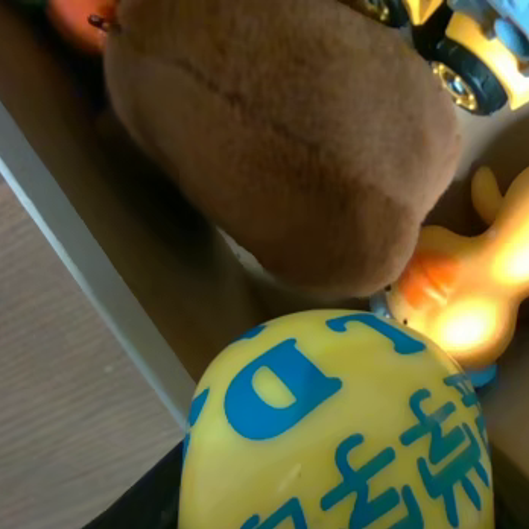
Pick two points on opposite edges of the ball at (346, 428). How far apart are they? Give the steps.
Actual size ≈ 4.1 cm
Opposite edges: (190, 428), (484, 428)
Size in the image = 484 − 190 = 294 px
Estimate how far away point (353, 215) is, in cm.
11.5
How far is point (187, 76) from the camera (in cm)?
10.9
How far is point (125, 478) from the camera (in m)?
0.23
